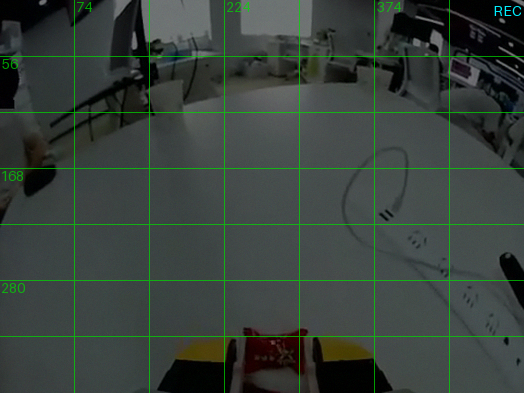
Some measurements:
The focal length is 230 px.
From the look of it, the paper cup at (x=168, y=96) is 0.384 m from the camera.
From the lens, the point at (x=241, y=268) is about 0.182 m away.
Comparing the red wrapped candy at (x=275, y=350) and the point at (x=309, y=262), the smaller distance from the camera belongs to the red wrapped candy at (x=275, y=350).
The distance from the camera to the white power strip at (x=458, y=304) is 0.136 m.
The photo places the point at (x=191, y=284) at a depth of 0.170 m.
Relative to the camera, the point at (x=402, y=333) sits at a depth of 0.128 m.
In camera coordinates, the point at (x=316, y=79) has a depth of 3.337 m.
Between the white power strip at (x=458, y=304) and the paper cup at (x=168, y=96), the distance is 0.515 m.
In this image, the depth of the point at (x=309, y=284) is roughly 0.168 m.
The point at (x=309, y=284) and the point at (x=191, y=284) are 0.093 m apart.
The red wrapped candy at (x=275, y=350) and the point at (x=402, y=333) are 0.099 m apart.
